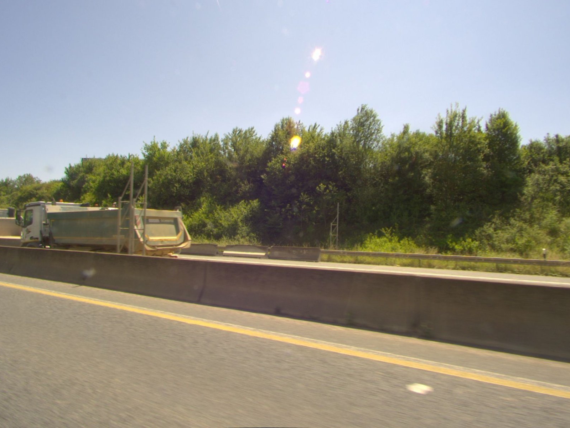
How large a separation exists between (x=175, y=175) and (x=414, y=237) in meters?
28.5

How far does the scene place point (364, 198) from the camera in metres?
31.2

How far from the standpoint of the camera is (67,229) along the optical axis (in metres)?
14.1

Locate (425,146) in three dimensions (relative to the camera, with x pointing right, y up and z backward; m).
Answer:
(12.87, 5.97, -33.17)

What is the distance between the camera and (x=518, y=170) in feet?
97.8

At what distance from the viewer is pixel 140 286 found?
25.4 feet

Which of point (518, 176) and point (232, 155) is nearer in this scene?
point (518, 176)

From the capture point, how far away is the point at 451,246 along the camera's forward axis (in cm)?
2424

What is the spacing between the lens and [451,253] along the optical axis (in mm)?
23936

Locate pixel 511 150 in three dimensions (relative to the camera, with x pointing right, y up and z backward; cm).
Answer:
(1851, 498, -2989)

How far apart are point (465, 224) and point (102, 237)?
25093mm

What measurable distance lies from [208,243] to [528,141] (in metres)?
29.0

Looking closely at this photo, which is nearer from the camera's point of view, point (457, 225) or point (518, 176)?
point (457, 225)

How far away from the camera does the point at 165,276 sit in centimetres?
750

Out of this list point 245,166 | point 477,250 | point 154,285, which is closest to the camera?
point 154,285

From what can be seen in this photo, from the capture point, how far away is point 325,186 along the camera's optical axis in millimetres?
35424

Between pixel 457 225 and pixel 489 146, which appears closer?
pixel 457 225

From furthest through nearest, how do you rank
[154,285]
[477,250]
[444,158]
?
[444,158]
[477,250]
[154,285]

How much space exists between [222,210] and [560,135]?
101ft

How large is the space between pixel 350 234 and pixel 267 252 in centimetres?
806

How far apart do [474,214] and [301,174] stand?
1572 cm

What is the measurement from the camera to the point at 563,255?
2209 centimetres

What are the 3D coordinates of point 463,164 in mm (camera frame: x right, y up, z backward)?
(14472, 3834, -29500)
